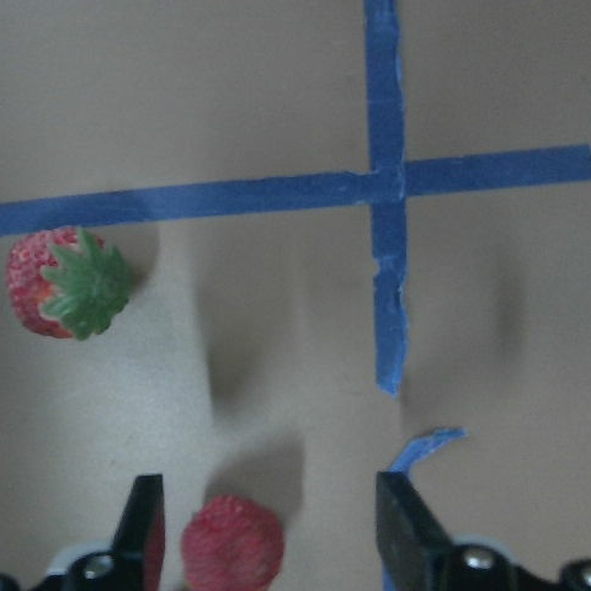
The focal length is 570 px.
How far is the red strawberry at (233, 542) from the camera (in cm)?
18.4
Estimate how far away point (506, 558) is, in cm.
11.0
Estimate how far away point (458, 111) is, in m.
0.156
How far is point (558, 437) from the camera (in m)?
0.171
